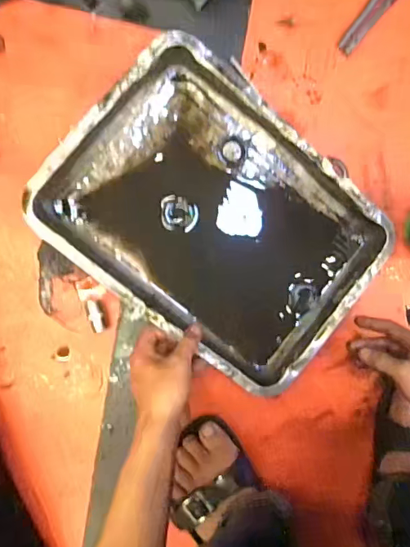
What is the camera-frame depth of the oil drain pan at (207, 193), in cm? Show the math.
Edge pixels: (83, 116), (344, 318)
Real size across the line of sight ≈ 41.3 cm
Apparent size = √((344 - 83)² + (318 - 116)²) = 330 px
Focal length ≈ 460 px
Depth = focal length · real size / apparent size = 460 · 41.3 / 330 = 57.6 cm
